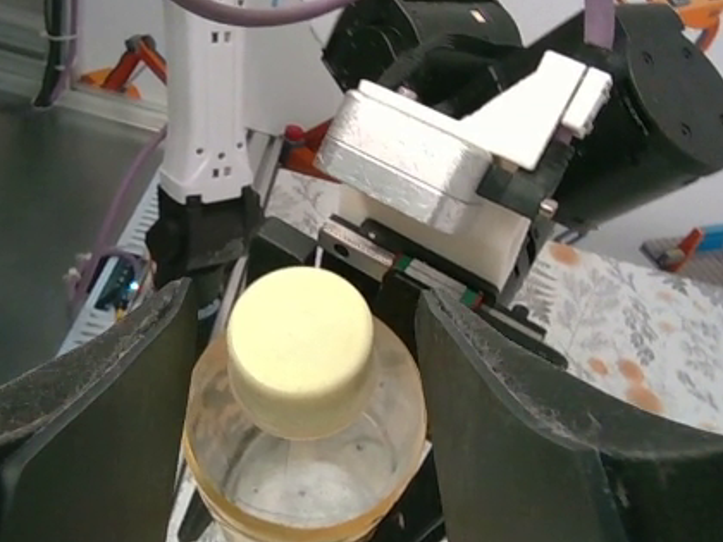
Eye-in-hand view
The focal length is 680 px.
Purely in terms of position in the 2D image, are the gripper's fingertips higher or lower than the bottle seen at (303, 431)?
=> In the 2D image, the gripper's fingertips appear higher than the bottle seen at (303, 431).
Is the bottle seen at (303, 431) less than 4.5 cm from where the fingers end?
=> yes
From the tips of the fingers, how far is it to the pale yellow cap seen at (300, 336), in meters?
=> Estimated at 0.016 m.
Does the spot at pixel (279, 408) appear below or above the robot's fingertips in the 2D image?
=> In the 2D image, the spot at pixel (279, 408) is below the robot's fingertips.
